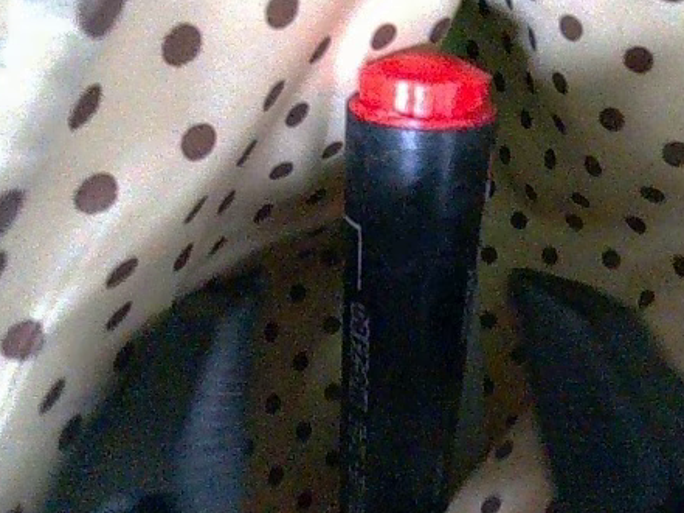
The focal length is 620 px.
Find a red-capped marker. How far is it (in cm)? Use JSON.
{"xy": [407, 320], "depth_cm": 9.4}
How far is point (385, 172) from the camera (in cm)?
8.5
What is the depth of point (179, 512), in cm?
6.4
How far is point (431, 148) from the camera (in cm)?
8.3
